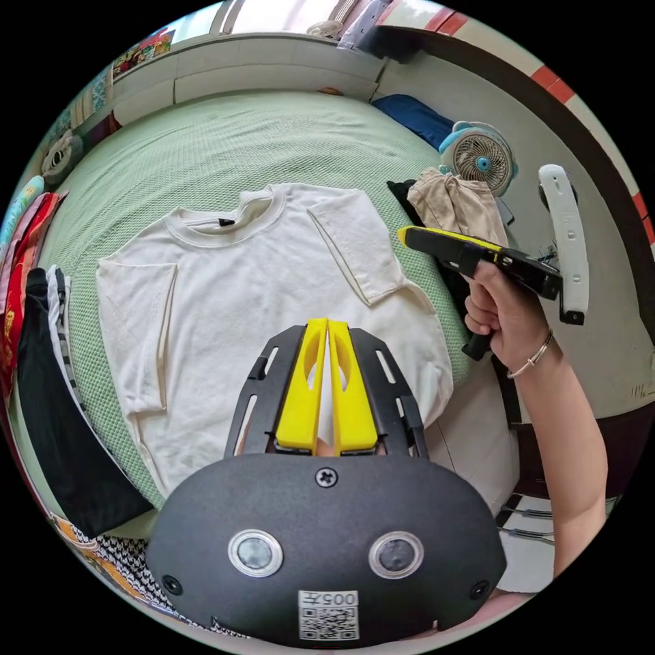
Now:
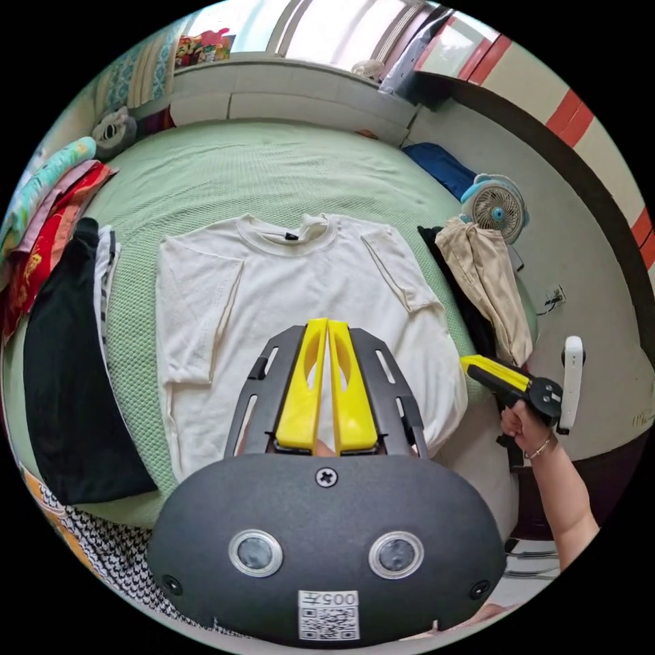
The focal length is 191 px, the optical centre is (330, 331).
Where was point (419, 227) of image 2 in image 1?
[389, 182]
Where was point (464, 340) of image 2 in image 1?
[450, 314]
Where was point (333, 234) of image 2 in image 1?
[281, 207]
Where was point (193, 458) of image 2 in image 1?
[171, 478]
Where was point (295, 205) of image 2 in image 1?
[234, 180]
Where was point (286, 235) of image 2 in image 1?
[220, 222]
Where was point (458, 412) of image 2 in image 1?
[442, 400]
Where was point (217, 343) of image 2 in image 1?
[162, 367]
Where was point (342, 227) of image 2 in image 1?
[293, 197]
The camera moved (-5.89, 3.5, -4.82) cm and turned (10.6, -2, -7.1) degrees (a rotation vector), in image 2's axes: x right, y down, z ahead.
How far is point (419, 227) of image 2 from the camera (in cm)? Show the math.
Same point in image 1: (389, 182)
Lens distortion: too large to triangulate
Depth by eye: about 45.5 cm
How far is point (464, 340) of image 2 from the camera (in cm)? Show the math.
Same point in image 1: (450, 314)
Lens distortion: too large to triangulate
Depth by eye: about 36.2 cm
